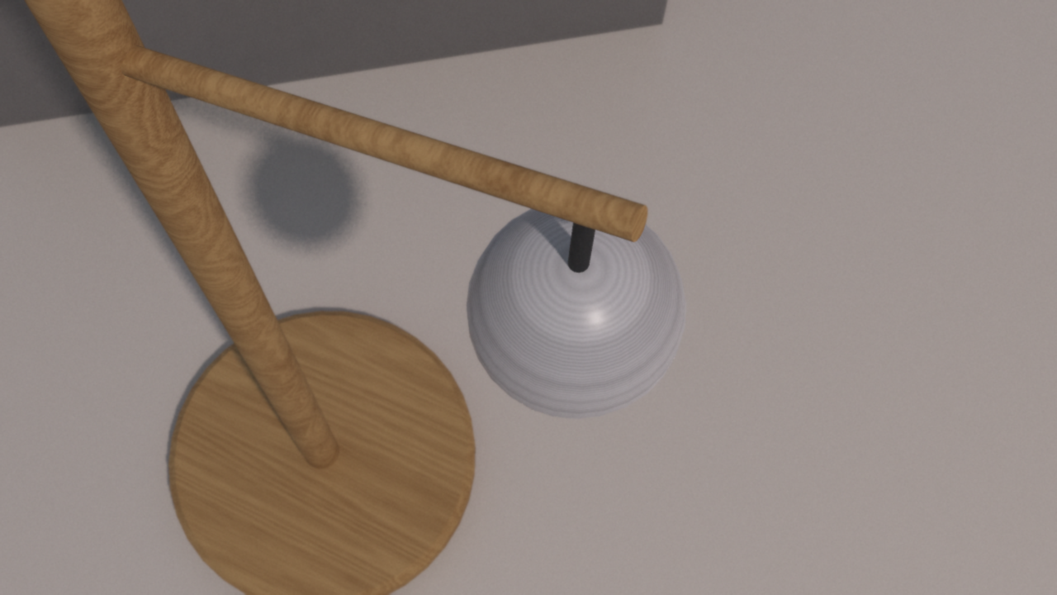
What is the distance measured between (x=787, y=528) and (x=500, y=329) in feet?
1.010

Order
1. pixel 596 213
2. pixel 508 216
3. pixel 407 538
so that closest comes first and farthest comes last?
pixel 596 213 < pixel 407 538 < pixel 508 216

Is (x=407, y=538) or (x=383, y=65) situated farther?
(x=383, y=65)

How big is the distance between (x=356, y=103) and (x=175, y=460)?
0.172m

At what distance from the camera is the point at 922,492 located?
1.590 ft

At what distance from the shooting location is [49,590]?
1.523 feet

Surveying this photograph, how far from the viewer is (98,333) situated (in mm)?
501

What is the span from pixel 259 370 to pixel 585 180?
0.701 feet

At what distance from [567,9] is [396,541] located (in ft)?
0.771

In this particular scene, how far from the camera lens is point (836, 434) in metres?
0.492

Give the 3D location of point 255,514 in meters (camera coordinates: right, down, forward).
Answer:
(-0.101, 0.080, 0.462)

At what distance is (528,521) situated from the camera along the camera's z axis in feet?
1.566

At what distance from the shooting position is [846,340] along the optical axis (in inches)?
19.94

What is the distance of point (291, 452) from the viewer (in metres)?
0.471

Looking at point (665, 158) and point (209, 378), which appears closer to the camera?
point (209, 378)

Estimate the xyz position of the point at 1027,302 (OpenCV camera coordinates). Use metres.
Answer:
(0.206, 0.002, 0.514)

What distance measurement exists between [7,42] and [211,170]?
0.306 ft

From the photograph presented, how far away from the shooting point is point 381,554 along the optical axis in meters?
0.458

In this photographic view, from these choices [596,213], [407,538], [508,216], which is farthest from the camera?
[508,216]

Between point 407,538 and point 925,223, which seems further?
point 925,223

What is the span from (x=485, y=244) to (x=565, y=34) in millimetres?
105

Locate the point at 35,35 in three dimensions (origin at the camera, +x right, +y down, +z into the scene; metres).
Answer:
(-0.189, -0.101, 0.479)

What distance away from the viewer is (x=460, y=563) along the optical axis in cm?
47.1
